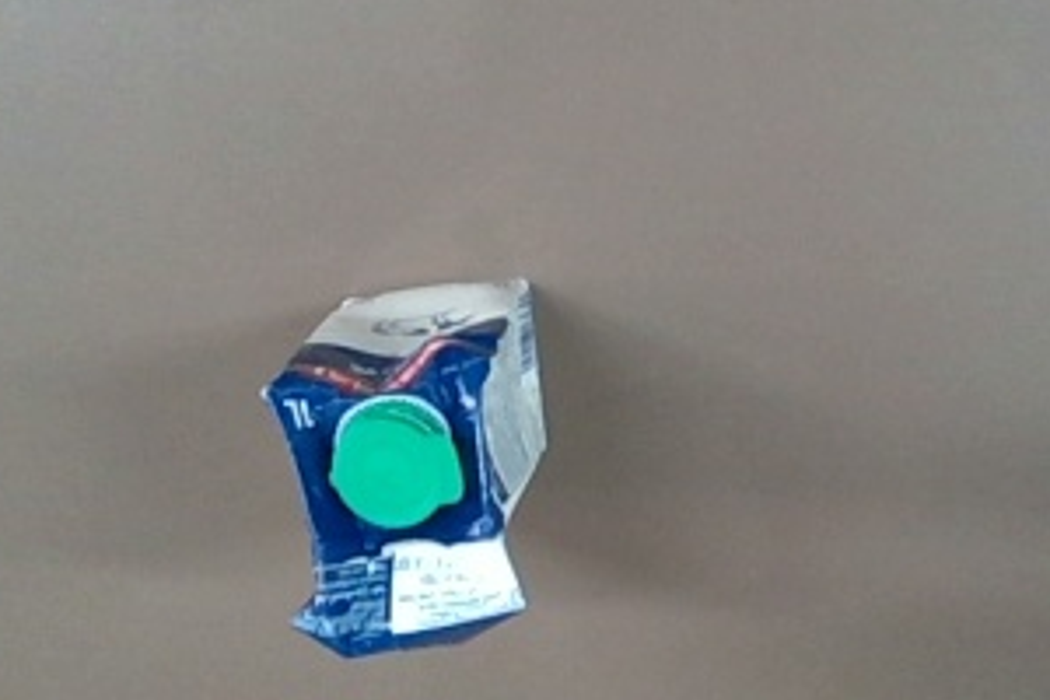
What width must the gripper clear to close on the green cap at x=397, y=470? It's about 3.4 cm across.
